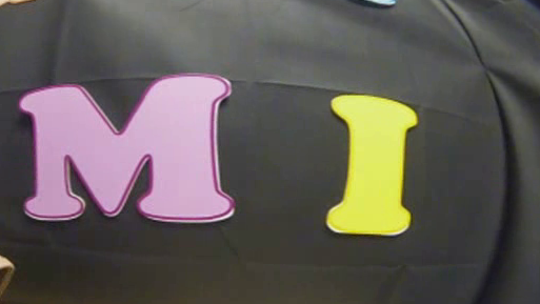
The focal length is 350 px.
So how far away from us is the surface at (270, 71) in this picture in millimeters? 581
So how far away from us is the surface at (182, 285) in this picture in millimeters? 543
So how far away from us is the surface at (395, 276) in this picture in millimeters? 625
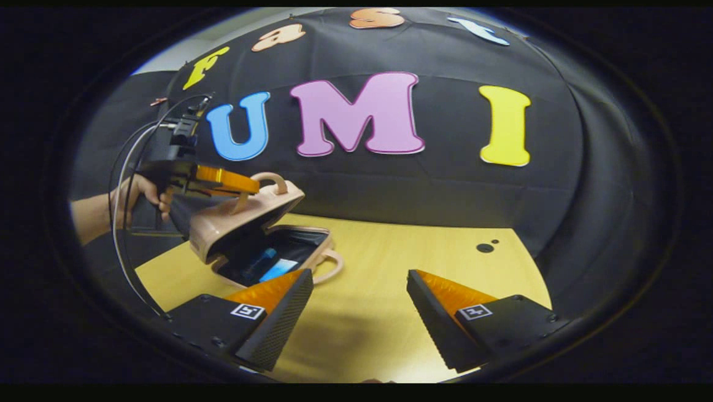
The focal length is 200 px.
So how far away from us is the surface at (459, 220) in this picture in millimeters? 593
So how far away from us is the surface at (273, 149) in this picture in millimeters? 594
So how far away from us is the surface at (458, 137) in this picture in millimeters? 455
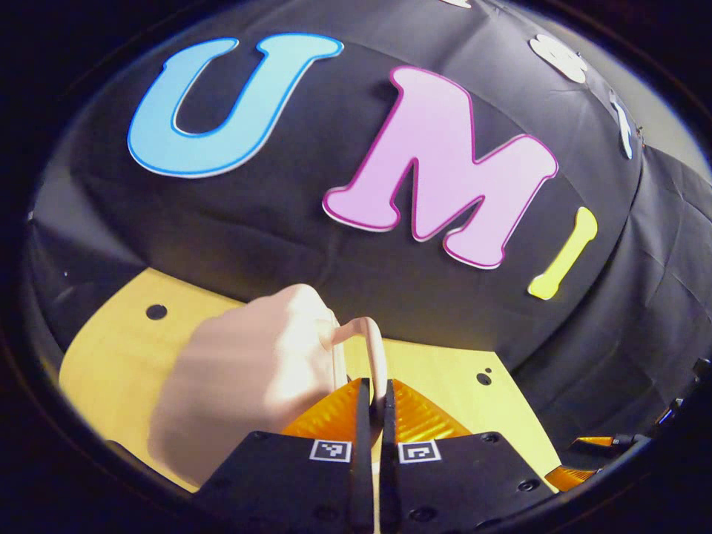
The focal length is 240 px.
So how far away from us is the surface at (203, 201) in this picture in millimeters? 307
So how far away from us is the surface at (357, 176) in this picture in millimeters? 303
So how far away from us is the surface at (469, 159) in this picture in millimeters? 286
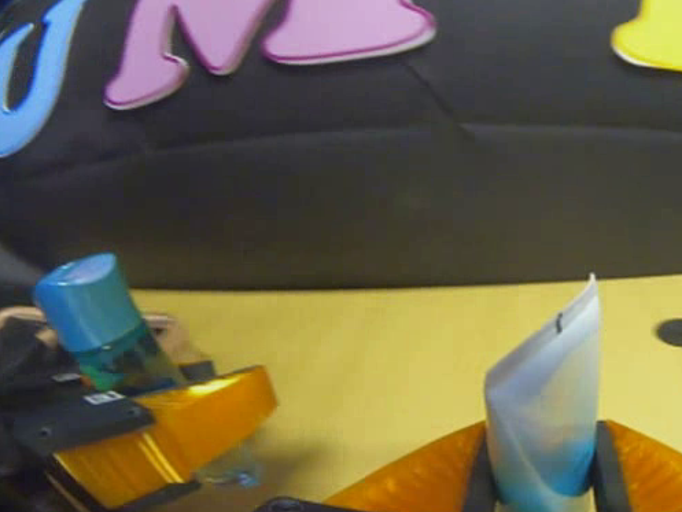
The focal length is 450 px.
So how far away from us is the surface at (567, 98) in this picture in millimeters? 335
So how far away from us is the surface at (319, 84) in this picture in millimeters? 386
So how far away from us is the surface at (664, 457) in this picture in millimeters? 80
